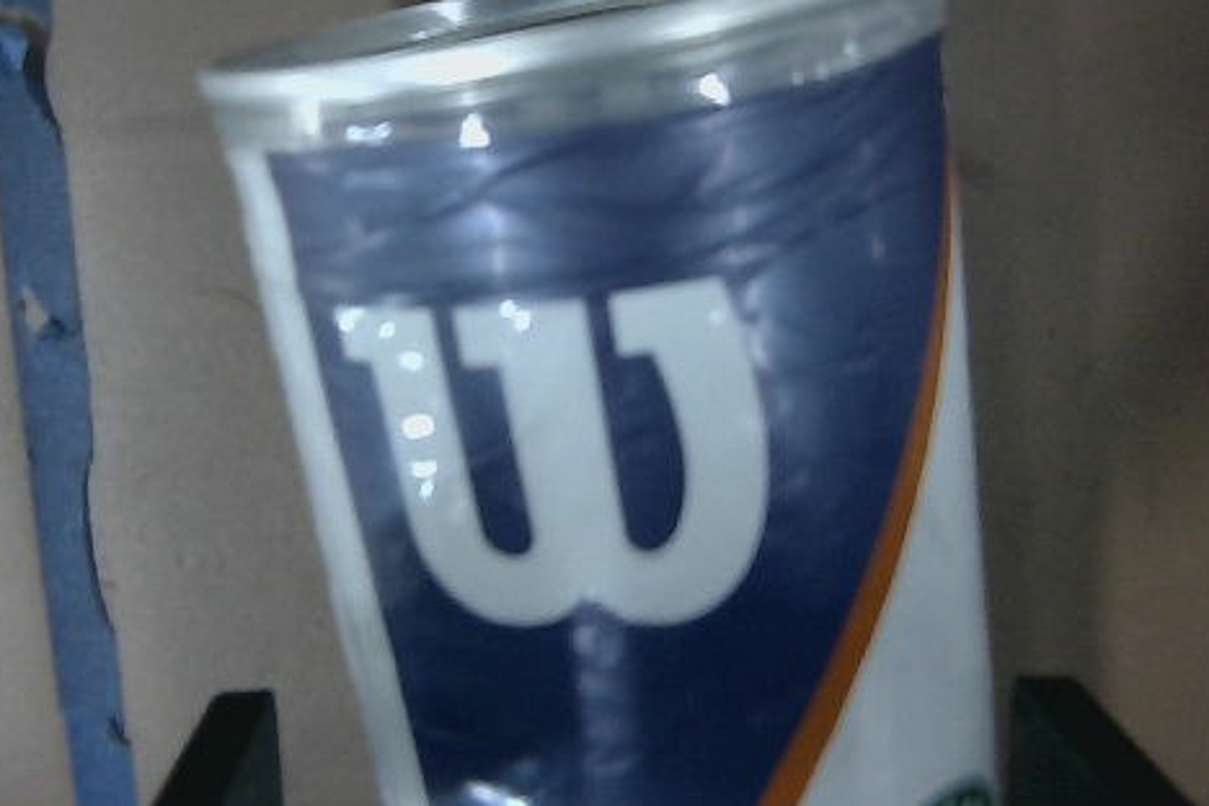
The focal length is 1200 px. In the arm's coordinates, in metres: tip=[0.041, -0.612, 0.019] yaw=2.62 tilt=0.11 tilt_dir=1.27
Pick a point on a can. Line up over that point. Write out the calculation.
Can: at (605, 233)
Going straight down, the gripper lands at: (633, 711)
Error right in the picture ≈ -0.005 m
Error up in the picture ≈ 0.070 m
Picture right, in the arm's axes = (cos(yaw), sin(yaw)) = (cos(2.62), sin(2.62)) = (-0.867, 0.498)
Picture up, in the arm's axes = (-sin(yaw), cos(yaw)) = (-0.498, -0.867)
Move = error right × picture right + error up × picture up = -0.005 × (-0.867, 0.498) + 0.070 × (-0.498, -0.867) = (-0.031, -0.063) m
Target = tip + move = (0.041, -0.612) + (-0.031, -0.063) = (0.010, -0.675) m
Distance to move = √((-0.031)² + (-0.063)²) = 0.070 m
Lined up already (within 0.02 m)? 0.070 ≥ 0.02, so no
